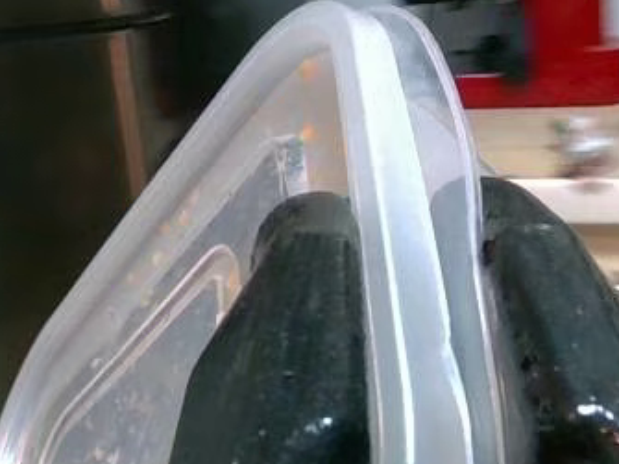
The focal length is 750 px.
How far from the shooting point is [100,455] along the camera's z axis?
19.6cm

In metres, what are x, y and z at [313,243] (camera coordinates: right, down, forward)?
(0.000, 0.001, 0.073)

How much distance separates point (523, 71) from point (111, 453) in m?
0.801

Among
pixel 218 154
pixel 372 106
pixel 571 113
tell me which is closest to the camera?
pixel 372 106

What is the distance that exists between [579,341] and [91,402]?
0.538ft

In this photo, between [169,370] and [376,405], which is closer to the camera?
[376,405]

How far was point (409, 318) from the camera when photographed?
0.232 ft

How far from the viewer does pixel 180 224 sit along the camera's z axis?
0.566 feet

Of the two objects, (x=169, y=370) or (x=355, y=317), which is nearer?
(x=355, y=317)

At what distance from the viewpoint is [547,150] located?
671mm

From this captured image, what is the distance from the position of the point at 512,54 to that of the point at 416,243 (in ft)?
2.881

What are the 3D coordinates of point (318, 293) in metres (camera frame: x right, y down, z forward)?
(0.001, 0.005, 0.069)

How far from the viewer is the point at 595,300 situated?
67 millimetres

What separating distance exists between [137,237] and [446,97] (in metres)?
0.110

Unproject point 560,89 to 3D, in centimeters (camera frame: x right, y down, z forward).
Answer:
(30.8, -17.5, 88.4)

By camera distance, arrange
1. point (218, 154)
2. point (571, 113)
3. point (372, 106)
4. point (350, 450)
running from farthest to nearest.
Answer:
point (571, 113) > point (218, 154) > point (372, 106) > point (350, 450)

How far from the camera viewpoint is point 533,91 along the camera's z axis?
895mm

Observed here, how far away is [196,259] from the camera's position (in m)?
0.166

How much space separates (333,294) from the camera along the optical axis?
6.9 cm

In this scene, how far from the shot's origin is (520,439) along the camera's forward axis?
0.212 ft

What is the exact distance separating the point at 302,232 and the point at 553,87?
0.883 m

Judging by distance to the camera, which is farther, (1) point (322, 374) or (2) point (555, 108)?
(2) point (555, 108)
